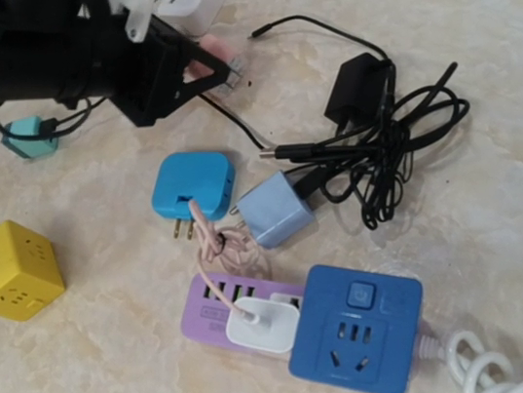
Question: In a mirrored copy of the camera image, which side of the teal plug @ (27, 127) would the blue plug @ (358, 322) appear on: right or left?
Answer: Left.

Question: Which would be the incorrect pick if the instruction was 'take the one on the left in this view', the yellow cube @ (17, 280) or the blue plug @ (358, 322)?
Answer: The blue plug.

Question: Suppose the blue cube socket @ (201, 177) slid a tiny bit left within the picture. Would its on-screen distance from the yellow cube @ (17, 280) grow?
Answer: No.

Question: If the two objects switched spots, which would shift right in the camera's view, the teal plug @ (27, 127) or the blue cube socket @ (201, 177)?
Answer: The teal plug.

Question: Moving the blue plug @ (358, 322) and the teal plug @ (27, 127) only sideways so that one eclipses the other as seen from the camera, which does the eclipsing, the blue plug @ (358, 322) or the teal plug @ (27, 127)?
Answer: The blue plug.

